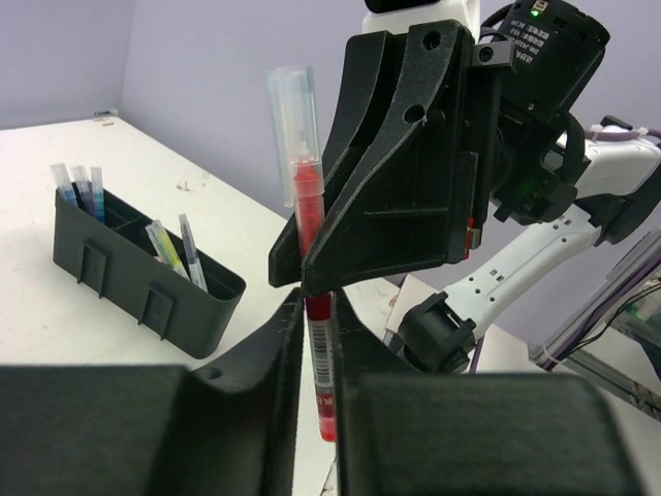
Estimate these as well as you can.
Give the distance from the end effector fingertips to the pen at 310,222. about 0.04 metres
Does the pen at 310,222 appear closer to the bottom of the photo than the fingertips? no
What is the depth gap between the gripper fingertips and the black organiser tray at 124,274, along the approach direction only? about 0.20 metres
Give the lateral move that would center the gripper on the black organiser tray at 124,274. 0.23 metres left
